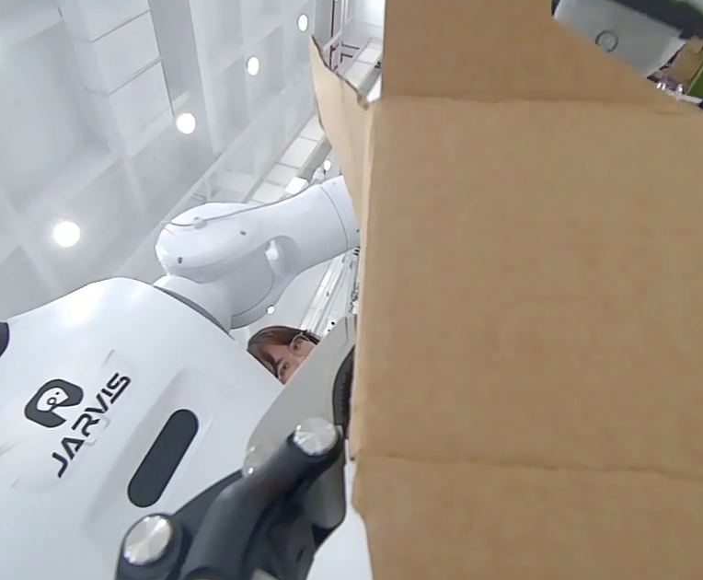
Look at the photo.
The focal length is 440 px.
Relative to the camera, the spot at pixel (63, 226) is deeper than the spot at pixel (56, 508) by 4.04 meters.
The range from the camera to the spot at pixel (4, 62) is 3.72 meters.
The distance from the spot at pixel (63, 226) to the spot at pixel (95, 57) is 1.61 meters.
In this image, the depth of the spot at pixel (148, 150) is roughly 4.92 meters.
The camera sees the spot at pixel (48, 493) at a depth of 0.26 meters.
